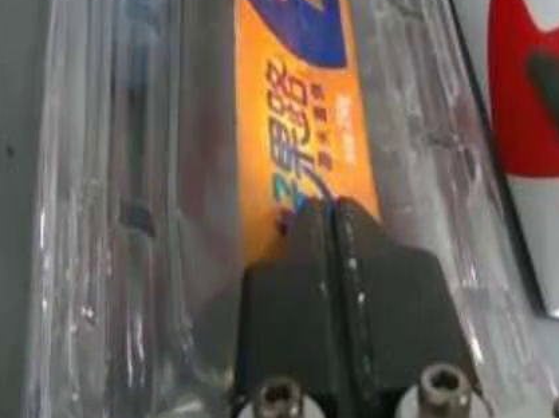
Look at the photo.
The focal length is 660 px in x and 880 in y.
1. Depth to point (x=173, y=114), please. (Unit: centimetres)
16.0
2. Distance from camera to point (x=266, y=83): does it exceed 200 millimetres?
No.
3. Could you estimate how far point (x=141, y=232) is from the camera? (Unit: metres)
0.147
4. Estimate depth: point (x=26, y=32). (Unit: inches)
5.4
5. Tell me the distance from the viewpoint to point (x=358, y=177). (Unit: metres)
0.164
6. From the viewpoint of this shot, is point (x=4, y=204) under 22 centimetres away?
Yes.
